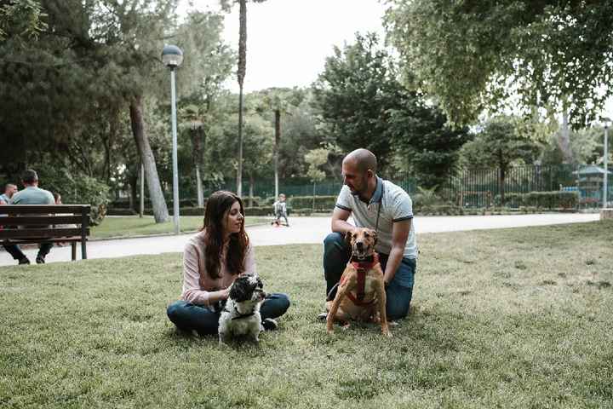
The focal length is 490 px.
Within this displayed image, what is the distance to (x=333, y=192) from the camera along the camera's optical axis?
34594mm

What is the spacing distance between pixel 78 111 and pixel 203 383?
55.4 feet

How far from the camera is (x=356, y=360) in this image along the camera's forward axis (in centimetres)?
342

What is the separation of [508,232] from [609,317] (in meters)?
7.61

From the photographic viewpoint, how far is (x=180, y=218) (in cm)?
2402

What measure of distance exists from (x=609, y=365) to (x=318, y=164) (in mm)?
41855

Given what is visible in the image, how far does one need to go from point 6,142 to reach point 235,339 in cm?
1787

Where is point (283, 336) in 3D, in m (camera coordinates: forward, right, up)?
(4.00, -0.19, -1.09)

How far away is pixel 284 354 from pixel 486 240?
7.87 meters

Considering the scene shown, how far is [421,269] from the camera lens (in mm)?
7320

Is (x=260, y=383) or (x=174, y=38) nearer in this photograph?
(x=260, y=383)

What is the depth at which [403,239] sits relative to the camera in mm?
4109

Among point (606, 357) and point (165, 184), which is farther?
point (165, 184)

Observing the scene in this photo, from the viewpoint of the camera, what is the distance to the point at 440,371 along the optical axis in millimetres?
3227

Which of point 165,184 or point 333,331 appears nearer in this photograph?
point 333,331

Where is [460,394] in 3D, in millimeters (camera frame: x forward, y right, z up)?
(2844, 900, -1109)

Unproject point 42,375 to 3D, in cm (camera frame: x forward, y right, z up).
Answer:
(312, -170, -110)

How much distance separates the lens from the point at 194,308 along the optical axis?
389 cm

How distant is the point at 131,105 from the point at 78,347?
16.8 meters

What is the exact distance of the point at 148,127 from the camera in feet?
107

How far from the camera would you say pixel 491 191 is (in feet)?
91.8

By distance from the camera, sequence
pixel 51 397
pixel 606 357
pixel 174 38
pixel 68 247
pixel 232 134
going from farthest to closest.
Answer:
pixel 232 134, pixel 174 38, pixel 68 247, pixel 606 357, pixel 51 397

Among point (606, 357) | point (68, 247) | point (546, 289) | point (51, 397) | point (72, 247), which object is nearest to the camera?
point (51, 397)
